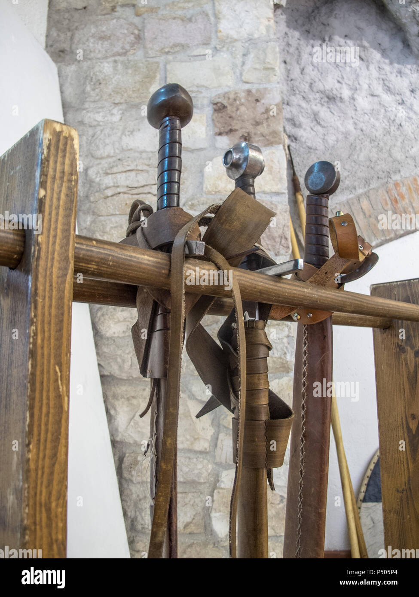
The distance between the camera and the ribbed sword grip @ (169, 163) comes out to 0.77 metres.
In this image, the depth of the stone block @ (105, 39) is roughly 1.68 metres.
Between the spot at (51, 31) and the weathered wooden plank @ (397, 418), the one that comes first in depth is the weathered wooden plank @ (397, 418).
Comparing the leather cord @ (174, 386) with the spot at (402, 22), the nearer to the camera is the leather cord @ (174, 386).
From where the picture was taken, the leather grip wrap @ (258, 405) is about 0.78 metres away.
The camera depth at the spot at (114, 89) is 1.65 metres.
